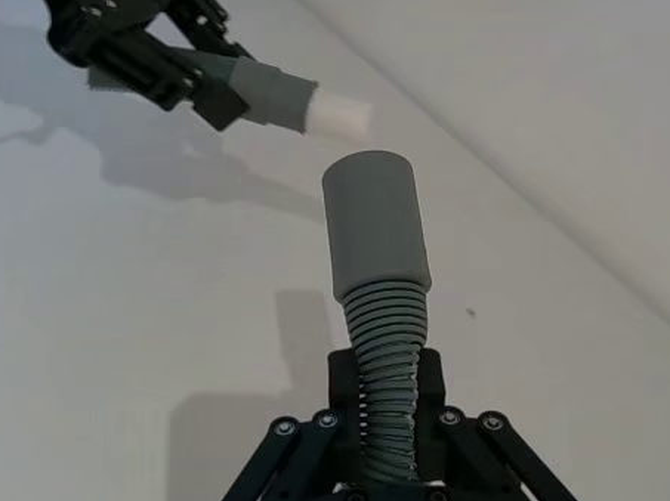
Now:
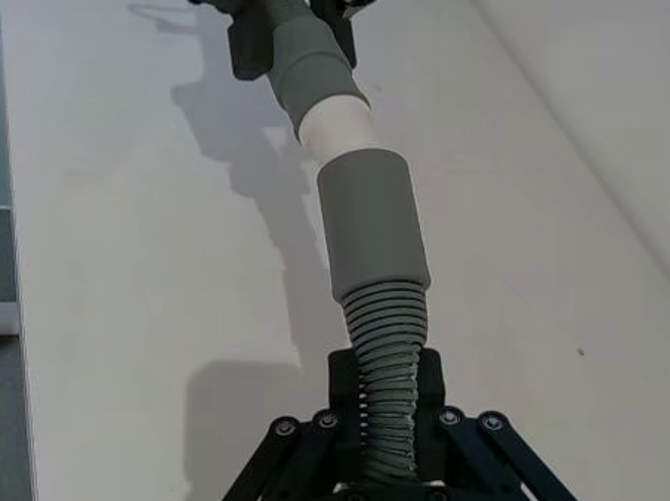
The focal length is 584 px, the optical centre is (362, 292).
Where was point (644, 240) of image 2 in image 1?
[479, 159]
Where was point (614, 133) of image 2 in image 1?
[422, 60]
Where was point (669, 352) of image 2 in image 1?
[531, 264]
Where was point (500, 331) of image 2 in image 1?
hidden
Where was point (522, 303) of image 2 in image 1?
hidden
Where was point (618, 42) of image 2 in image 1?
out of view
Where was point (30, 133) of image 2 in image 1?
out of view
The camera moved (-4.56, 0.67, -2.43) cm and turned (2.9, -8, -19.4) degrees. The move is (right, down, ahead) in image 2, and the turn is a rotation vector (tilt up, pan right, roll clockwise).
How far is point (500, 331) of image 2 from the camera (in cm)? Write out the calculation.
In image 1: hidden, so can't triangulate
Depth ≈ 33.8 cm
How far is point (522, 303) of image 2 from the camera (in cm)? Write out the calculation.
In image 1: hidden, so can't triangulate
Depth ≈ 35.7 cm
